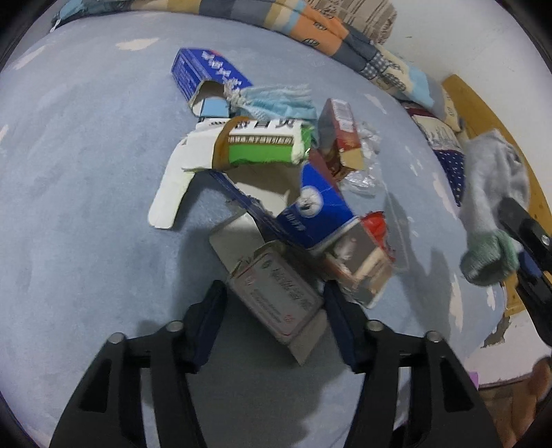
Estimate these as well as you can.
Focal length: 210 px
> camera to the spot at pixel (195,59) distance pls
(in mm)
149
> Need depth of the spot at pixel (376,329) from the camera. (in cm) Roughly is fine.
7
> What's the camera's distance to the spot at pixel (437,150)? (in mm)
574
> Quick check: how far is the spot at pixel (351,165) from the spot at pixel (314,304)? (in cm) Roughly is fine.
10
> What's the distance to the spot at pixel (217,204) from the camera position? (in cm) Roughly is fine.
14
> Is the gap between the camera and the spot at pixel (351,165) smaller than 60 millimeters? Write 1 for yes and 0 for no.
0
